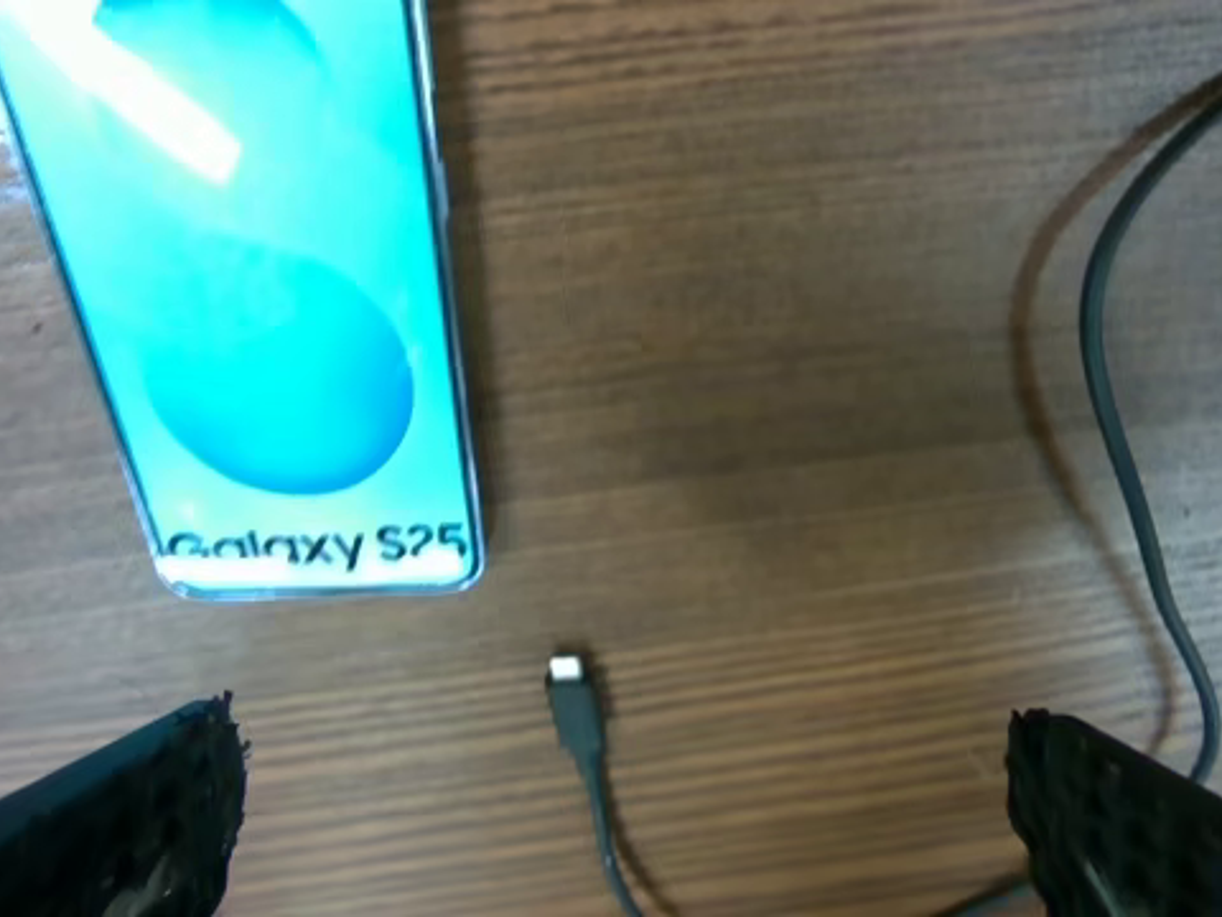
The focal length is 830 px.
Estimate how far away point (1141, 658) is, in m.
0.221
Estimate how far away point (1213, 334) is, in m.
0.177
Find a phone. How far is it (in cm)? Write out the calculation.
Location: (225, 131)
Edge pixels: (74, 309), (447, 270)
Size in pixels = sqrt((447 - 74)^2 + (309 - 270)^2) = 375 px
Physical size: about 6.8 cm
Distance from the camera = focal length * physical size / size in pixels = 830 * 6.8 / 375 = 15.1 cm
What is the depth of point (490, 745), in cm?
21.7
